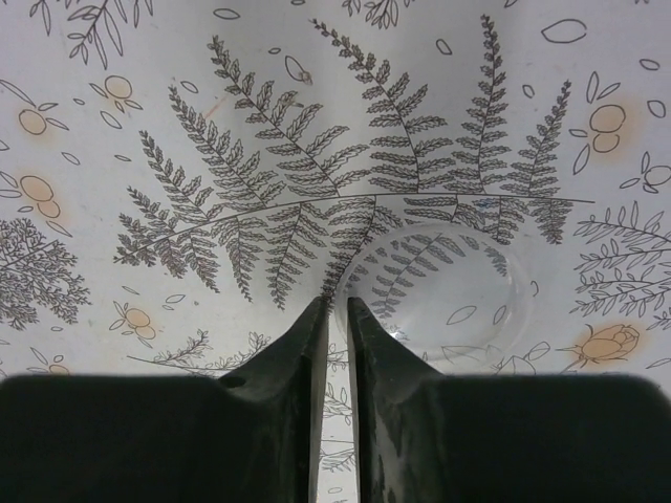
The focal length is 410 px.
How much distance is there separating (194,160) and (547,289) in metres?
0.126

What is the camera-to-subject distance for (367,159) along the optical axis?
0.124 metres

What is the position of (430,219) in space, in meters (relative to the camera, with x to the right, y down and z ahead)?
(0.029, -0.012, 0.132)

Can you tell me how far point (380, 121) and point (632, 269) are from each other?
96 mm

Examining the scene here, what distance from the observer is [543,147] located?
11.7 centimetres

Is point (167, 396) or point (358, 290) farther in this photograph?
point (358, 290)

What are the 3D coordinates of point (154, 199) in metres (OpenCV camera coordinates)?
(-0.063, -0.019, 0.139)

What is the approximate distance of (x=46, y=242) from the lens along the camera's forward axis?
153mm

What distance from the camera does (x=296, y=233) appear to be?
5.51 inches

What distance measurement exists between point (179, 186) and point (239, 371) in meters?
0.077

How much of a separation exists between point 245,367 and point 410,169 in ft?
0.246

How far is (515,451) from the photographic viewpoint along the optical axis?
0.098ft

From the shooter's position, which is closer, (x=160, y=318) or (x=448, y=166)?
(x=448, y=166)

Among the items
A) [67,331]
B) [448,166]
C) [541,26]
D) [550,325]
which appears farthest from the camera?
[67,331]

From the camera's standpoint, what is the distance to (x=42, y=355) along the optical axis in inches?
7.35

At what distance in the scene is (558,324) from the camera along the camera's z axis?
14.8 cm

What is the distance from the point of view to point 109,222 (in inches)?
5.73
